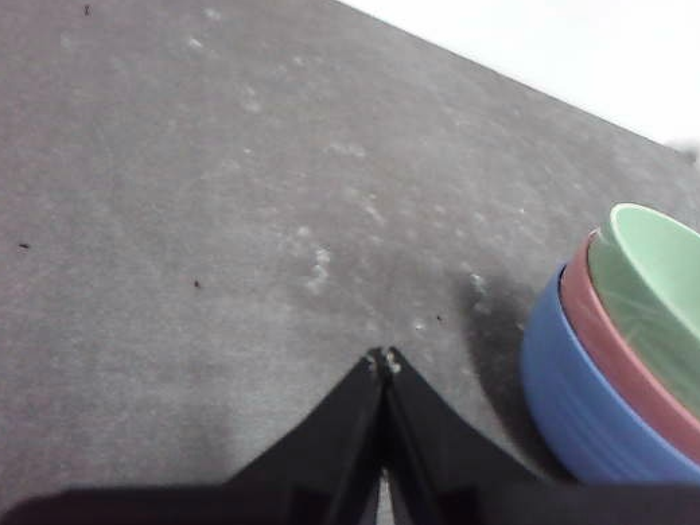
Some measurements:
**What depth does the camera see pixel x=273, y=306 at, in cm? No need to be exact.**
31 cm.

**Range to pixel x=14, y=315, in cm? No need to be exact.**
Looks like 25 cm.

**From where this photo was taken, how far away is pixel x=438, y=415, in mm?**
Somewhere near 99 mm.

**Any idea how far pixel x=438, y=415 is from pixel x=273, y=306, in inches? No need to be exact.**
The distance is about 9 in.

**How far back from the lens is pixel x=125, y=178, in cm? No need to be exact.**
33 cm, roughly.

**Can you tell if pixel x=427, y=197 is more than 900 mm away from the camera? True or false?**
false

